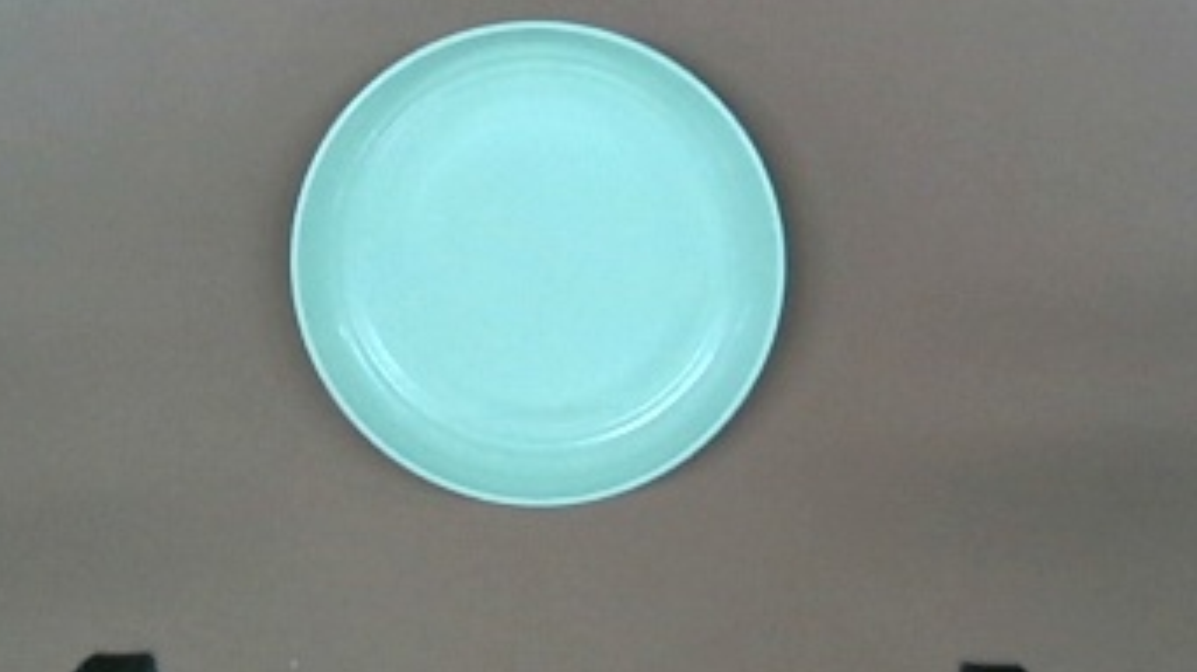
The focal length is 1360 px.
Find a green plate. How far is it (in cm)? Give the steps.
Position in the image: (537, 229)
Opposite edges: (292, 264), (782, 264)
Apparent span = 782 − 292 = 490 px
True span ≈ 19.8 cm
Depth = focal length × true span ÷ apparent span = 1360 × 19.8 ÷ 490 = 55.0 cm
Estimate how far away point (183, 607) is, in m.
0.591
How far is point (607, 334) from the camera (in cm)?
56.8
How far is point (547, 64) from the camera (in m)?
0.549
